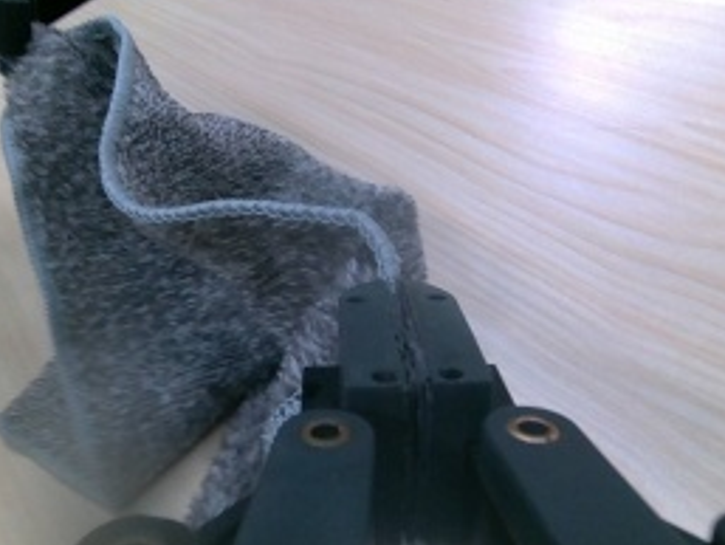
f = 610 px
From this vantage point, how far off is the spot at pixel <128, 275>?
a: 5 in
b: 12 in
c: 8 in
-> c: 8 in
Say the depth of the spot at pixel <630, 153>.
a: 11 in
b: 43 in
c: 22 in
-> a: 11 in
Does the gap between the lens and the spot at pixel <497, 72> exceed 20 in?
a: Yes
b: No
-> b: No
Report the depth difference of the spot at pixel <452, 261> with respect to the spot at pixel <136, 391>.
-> 2 in
